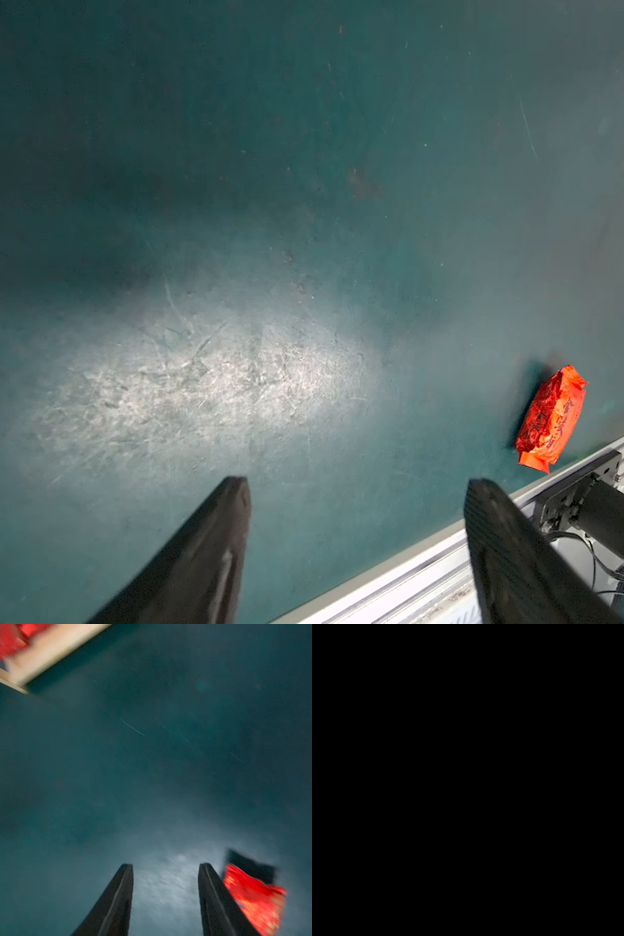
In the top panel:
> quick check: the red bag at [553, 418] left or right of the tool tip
right
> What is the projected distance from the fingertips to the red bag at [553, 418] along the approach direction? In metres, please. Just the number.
0.173
